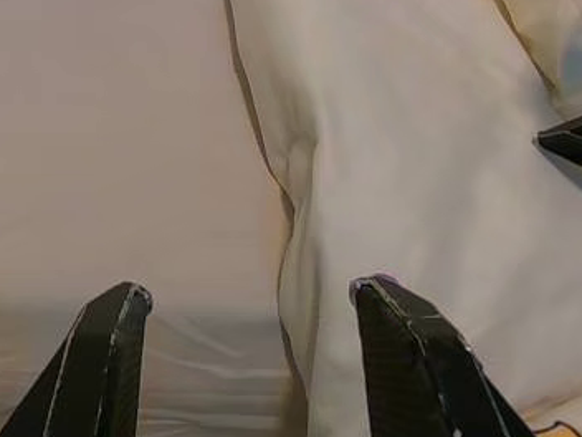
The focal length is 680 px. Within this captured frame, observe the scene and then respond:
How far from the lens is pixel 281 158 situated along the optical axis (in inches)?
11.02

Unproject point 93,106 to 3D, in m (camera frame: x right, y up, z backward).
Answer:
(-0.088, 0.050, -0.296)

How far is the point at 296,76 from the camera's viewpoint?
0.28 metres

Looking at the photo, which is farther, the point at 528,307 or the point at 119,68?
the point at 119,68

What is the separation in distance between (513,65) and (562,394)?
147 millimetres

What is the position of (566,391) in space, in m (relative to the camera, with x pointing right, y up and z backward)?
(0.093, -0.059, -0.245)

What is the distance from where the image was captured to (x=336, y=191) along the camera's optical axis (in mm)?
246

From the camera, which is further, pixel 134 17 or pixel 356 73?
pixel 134 17

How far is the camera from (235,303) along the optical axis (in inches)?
10.15

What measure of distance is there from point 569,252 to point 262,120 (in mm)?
130

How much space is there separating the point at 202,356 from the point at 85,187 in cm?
8.3

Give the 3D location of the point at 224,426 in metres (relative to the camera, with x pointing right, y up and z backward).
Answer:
(-0.029, -0.091, -0.293)

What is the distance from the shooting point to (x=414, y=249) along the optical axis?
0.24 m

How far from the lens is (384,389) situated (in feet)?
0.33

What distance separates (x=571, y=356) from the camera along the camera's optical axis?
0.810 ft

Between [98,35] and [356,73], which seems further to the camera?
[98,35]

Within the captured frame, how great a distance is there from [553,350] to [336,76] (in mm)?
129

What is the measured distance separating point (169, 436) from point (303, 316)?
0.327ft

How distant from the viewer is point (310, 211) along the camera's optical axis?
0.817ft

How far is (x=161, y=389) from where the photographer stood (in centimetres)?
27.4

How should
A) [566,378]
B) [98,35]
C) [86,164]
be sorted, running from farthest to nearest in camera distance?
[98,35], [86,164], [566,378]

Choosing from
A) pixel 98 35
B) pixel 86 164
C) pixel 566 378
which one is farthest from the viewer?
pixel 98 35

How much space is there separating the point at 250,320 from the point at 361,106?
9.3cm
